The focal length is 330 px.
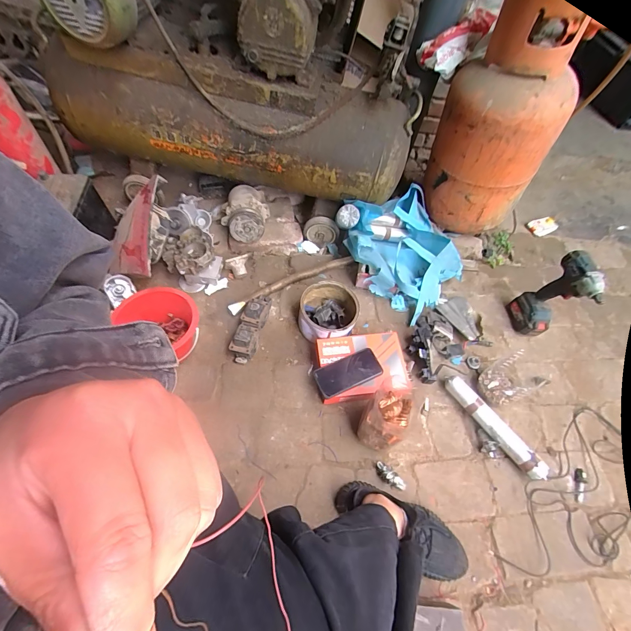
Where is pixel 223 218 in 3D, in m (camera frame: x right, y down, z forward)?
(-0.269, -0.284, 0.966)

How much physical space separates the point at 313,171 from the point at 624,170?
146.1 centimetres

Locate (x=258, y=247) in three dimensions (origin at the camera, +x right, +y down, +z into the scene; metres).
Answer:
(-0.176, -0.207, 1.009)

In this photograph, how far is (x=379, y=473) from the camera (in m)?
0.714

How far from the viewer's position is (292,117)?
2.632 ft

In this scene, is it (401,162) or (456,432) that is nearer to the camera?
(456,432)

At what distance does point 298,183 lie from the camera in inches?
36.12

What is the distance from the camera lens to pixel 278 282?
95.3 centimetres

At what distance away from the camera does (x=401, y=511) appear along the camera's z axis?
0.605m

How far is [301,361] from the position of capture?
2.780 feet

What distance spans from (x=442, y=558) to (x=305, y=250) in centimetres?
84.6

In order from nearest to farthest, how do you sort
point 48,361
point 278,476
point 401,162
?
1. point 48,361
2. point 278,476
3. point 401,162

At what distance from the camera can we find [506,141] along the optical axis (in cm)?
84.1

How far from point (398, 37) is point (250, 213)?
22.57 inches

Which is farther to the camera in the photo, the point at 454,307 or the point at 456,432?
the point at 454,307

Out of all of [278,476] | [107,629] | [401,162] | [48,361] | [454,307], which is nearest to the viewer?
[107,629]

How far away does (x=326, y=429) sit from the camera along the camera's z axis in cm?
76.4

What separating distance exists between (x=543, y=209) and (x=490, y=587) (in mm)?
1266

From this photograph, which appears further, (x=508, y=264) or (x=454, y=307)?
(x=508, y=264)

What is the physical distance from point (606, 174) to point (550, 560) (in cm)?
152.0

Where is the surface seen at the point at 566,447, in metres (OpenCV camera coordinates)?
(0.596, 0.314, 0.782)

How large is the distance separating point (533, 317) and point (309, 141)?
2.525 feet

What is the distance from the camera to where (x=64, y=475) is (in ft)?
0.328
